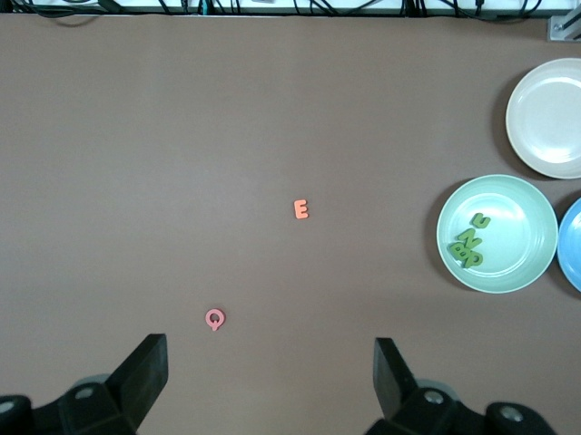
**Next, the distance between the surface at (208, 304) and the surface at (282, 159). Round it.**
From the surface at (208, 304) to the surface at (282, 159) it is 29 centimetres.

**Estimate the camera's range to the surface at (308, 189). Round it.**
The surface at (308, 189) has a depth from the camera of 62 centimetres.

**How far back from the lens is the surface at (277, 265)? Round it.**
Seen from the camera, the surface at (277, 265) lies at a depth of 62 centimetres.

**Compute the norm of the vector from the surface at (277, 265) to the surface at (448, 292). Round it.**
The estimated distance from the surface at (448, 292) to the surface at (277, 265) is 30 centimetres.

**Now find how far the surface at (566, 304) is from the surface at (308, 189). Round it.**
As the crow flies, the surface at (308, 189) to the surface at (566, 304) is 49 centimetres.

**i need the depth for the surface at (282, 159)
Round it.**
The surface at (282, 159) sits 62 centimetres from the camera.

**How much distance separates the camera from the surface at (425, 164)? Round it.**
The depth of the surface at (425, 164) is 61 centimetres.

